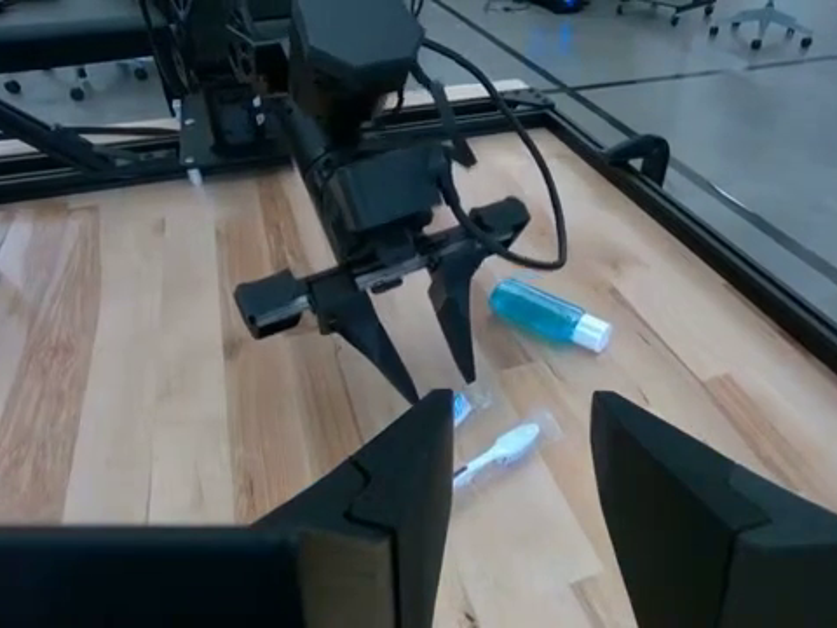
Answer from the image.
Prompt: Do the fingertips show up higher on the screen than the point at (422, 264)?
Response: no

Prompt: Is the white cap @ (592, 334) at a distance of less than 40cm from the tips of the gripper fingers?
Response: yes

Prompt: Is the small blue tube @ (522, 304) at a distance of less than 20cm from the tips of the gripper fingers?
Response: no

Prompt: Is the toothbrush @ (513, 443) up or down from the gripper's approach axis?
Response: down

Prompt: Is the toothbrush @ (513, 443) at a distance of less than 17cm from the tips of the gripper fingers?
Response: no

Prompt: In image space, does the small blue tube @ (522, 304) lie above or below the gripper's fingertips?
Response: above

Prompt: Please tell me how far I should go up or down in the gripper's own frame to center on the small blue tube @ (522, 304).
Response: down: 8.5cm

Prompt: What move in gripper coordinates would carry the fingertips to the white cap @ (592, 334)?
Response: right: 7.6cm / down: 9.7cm / forward: 27.6cm

